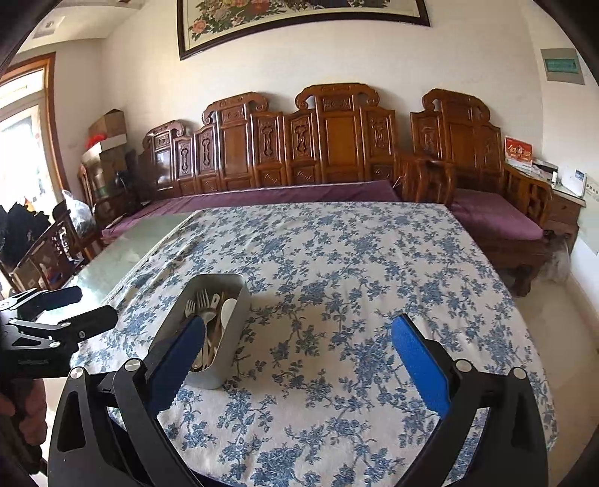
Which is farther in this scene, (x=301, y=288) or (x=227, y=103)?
(x=227, y=103)

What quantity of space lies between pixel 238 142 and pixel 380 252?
51.85 inches

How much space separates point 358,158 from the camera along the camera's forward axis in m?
1.286

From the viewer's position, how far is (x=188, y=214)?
0.918 m

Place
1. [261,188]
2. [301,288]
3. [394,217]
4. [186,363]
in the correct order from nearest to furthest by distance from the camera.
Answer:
[186,363] < [301,288] < [394,217] < [261,188]

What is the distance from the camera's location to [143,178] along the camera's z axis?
168.2cm

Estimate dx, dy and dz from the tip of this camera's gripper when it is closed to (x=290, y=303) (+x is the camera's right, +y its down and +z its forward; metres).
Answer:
(-0.016, 0.056, 0.287)

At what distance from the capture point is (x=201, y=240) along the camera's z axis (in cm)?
67.5

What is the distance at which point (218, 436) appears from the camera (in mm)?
215

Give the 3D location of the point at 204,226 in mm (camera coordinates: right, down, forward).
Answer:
(-333, -95, 767)

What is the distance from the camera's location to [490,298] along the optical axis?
337 mm

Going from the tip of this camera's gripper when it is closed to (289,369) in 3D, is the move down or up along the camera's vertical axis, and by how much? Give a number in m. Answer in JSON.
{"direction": "down", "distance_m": 0.131}

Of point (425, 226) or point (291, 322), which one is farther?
point (425, 226)

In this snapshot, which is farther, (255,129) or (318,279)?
(255,129)

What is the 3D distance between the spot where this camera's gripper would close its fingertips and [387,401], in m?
0.222

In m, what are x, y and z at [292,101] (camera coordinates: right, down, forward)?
(-0.040, -0.985, 1.268)

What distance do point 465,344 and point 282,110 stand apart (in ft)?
5.069

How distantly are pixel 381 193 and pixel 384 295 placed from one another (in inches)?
33.96

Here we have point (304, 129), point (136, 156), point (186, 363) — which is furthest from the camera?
point (136, 156)

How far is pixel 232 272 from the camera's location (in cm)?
51.8

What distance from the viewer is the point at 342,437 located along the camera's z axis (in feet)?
0.680

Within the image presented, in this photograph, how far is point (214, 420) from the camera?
236 millimetres

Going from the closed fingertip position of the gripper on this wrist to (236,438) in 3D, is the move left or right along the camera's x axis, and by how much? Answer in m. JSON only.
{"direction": "left", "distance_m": 0.079}

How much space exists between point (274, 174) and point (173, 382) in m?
1.478

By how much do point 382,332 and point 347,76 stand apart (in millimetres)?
1466

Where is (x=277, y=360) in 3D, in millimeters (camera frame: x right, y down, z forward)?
(-30, 160, 316)

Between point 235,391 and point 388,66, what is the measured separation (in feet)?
5.507
